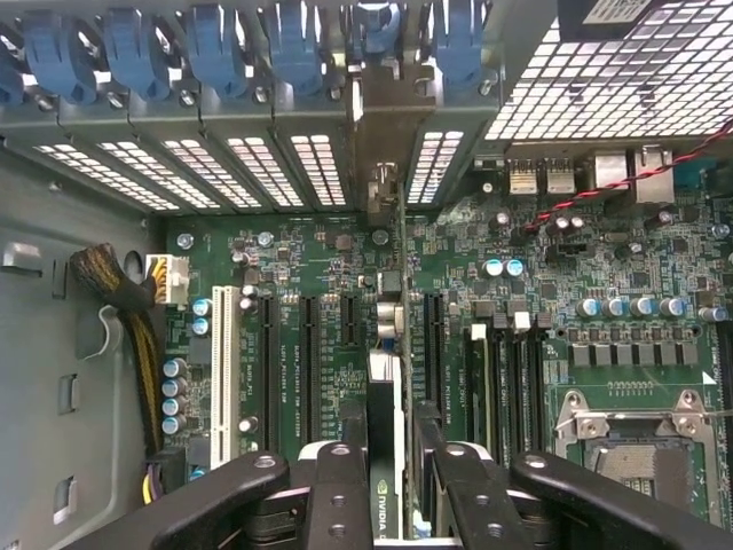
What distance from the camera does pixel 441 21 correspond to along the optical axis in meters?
0.11

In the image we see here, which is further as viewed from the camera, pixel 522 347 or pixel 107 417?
pixel 522 347

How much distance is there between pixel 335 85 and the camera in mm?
120

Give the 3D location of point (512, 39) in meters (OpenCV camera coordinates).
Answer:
(0.039, -0.063, 0.117)

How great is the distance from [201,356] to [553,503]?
6.86 inches

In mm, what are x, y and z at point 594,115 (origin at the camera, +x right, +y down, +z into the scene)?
(88, -63, 171)

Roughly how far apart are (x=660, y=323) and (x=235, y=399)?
0.21 meters

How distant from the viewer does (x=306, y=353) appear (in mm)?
222

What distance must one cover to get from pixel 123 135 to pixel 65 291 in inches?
2.80

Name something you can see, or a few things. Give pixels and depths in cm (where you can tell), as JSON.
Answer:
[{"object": "motherboard", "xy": [333, 258], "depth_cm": 22.7}, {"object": "beige-silver bracket", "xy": [385, 149], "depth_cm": 14.5}, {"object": "gpu", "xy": [385, 458]}]

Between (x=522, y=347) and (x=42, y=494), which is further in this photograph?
(x=522, y=347)

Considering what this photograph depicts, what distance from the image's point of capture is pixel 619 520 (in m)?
0.08

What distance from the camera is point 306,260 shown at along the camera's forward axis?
0.23 metres

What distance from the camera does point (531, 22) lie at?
110 mm

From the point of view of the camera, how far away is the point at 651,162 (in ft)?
0.65

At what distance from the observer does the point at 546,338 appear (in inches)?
8.15

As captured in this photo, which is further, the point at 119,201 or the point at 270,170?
the point at 119,201

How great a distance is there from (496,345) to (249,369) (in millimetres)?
120
